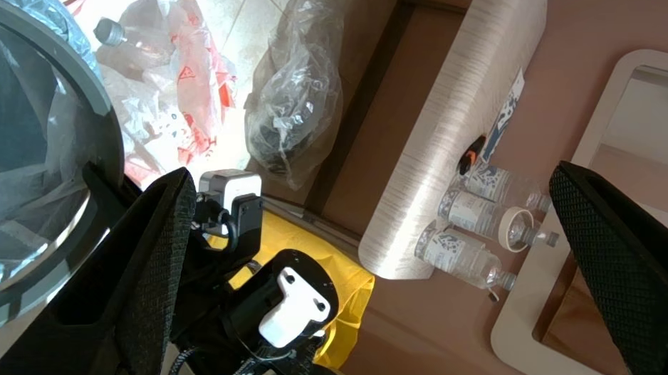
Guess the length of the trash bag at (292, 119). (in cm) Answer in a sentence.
The overall length of the trash bag at (292, 119) works out to 36.8 centimeters.
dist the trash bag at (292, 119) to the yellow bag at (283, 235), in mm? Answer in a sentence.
A straight line from the trash bag at (292, 119) to the yellow bag at (283, 235) would be 213 millimeters long.
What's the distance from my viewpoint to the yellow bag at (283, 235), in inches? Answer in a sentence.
From the viewpoint of this photo, the yellow bag at (283, 235) is 34.1 inches away.
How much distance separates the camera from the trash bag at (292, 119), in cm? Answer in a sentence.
The trash bag at (292, 119) has a depth from the camera of 84.3 centimeters.
